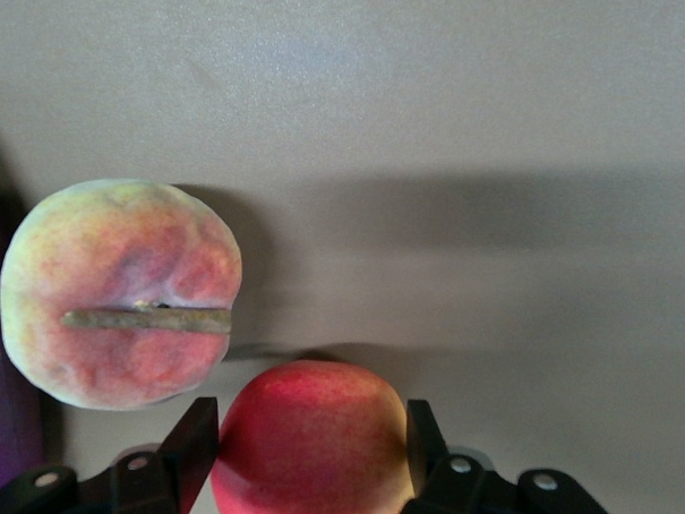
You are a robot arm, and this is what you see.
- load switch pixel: not visible
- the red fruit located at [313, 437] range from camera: 140 mm
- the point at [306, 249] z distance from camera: 185 mm
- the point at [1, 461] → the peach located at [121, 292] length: 138 mm
